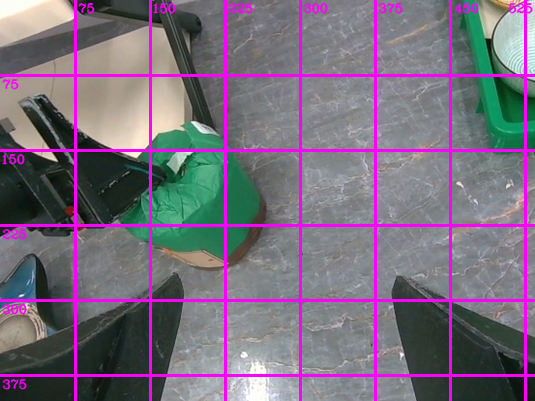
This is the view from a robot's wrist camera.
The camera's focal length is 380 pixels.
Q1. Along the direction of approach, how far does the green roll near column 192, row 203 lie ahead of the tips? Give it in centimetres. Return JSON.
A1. {"value_cm": 15.1}

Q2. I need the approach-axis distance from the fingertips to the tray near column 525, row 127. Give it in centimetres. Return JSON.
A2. {"value_cm": 20.8}

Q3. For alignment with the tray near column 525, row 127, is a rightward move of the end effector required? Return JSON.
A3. {"value": true}

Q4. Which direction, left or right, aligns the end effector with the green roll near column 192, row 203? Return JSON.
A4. {"value": "left"}

